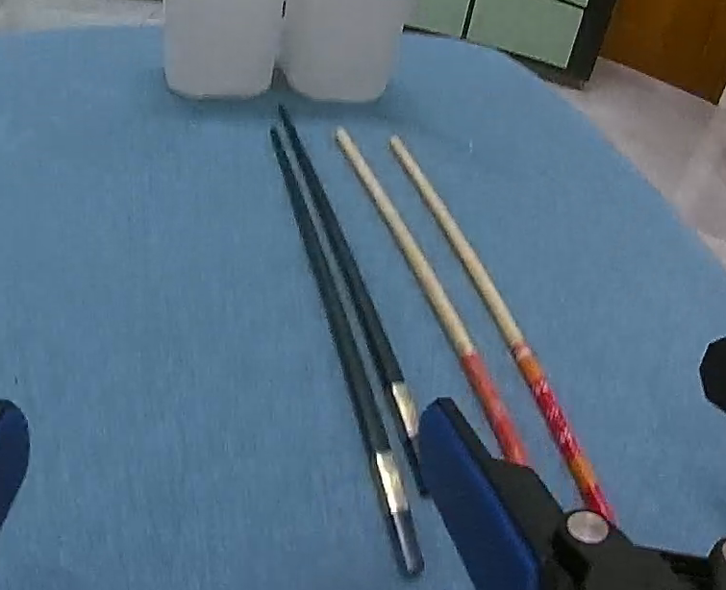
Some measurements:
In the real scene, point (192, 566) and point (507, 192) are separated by 25.4 cm, point to point.
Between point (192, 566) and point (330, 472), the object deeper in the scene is point (330, 472).
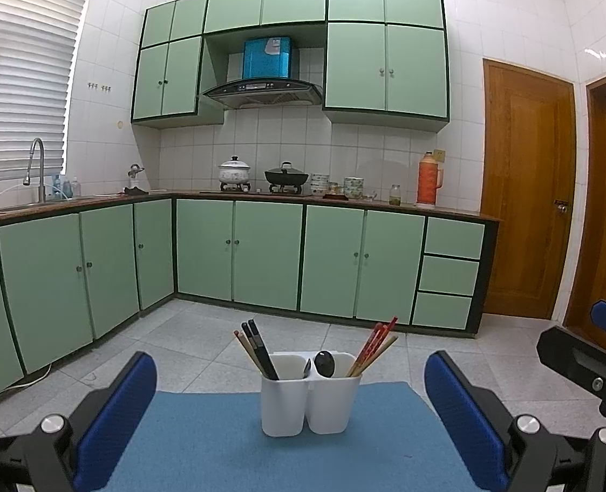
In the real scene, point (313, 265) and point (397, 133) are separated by 119.0 cm, point to point.
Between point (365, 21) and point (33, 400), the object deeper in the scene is point (365, 21).
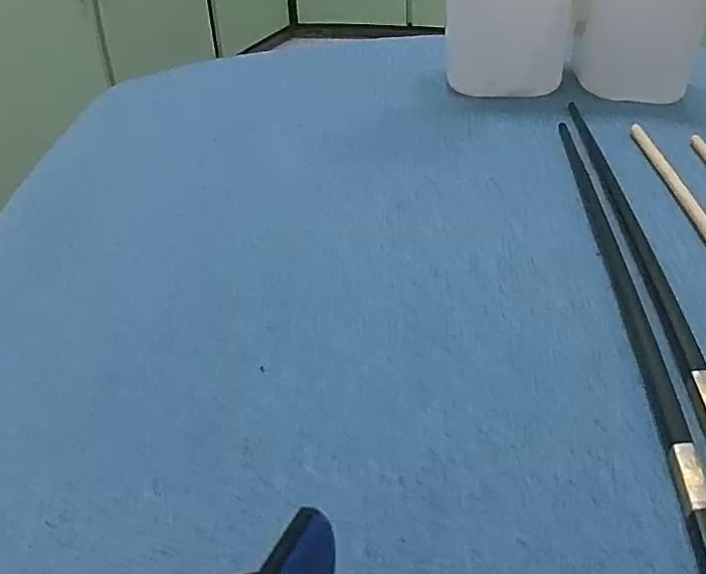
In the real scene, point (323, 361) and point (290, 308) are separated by 3.0 cm, point to point.
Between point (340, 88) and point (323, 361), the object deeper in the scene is point (340, 88).
